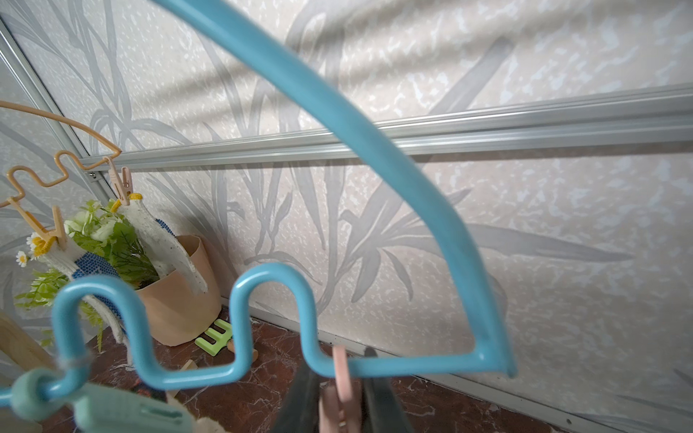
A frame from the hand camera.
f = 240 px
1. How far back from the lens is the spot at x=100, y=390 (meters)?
About 0.104 metres
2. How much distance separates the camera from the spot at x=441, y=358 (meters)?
About 0.075 metres
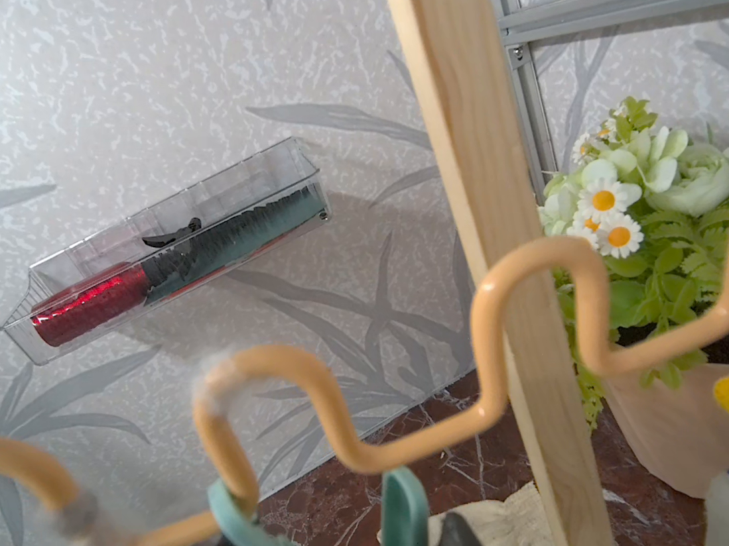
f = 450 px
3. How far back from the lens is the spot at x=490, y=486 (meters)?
About 0.515 metres
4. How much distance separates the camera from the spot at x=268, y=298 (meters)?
About 0.617 metres
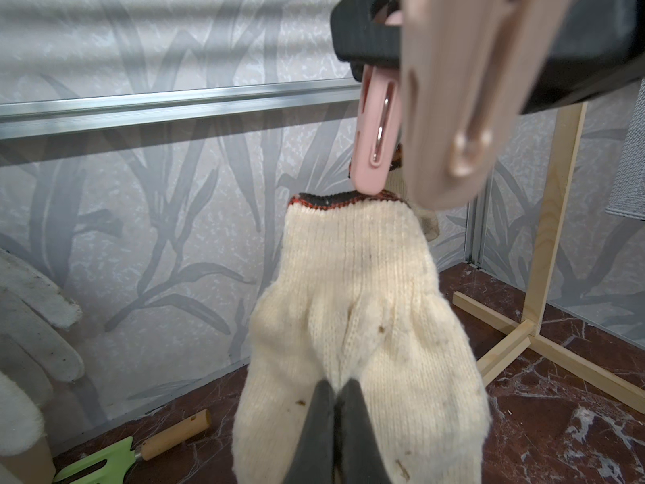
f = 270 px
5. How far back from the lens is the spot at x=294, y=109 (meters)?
About 0.426 metres
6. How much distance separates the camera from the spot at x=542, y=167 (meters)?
About 0.511 metres
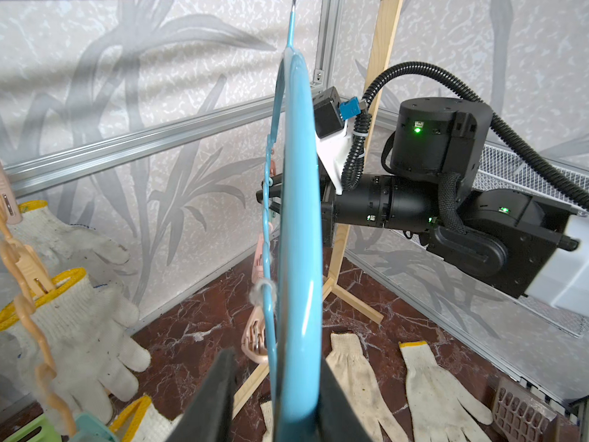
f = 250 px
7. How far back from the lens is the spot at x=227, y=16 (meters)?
About 0.418 metres
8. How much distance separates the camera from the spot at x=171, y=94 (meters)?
About 0.406 metres
